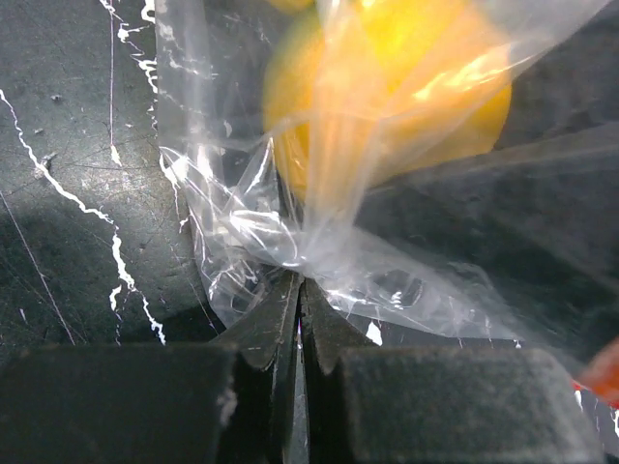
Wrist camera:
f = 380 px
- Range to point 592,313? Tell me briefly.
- 0.090 m from the camera.
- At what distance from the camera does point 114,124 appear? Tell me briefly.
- 0.119 m or so.
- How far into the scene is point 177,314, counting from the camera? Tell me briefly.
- It's about 0.129 m away.
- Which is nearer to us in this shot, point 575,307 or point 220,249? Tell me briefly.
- Point 575,307 is closer.
